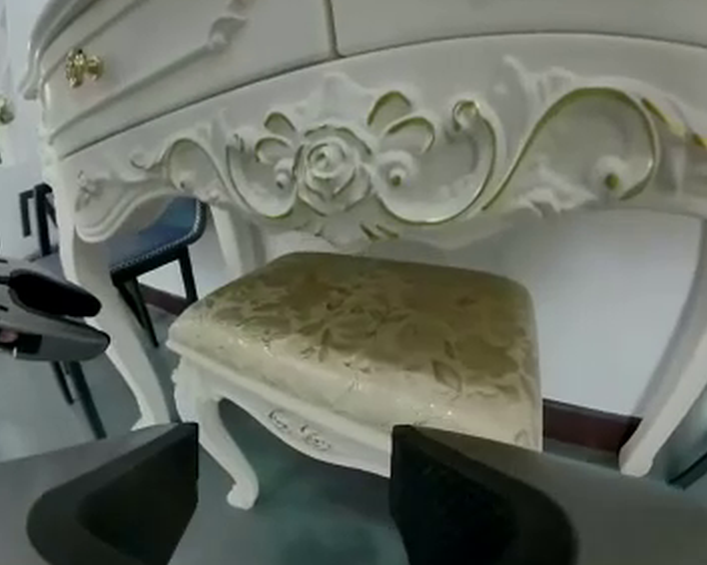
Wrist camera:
the surface at (349, 315) camera range:
260 mm.
camera range to the surface at (83, 99):
155 mm.
the surface at (189, 3) camera depth:
103 mm.
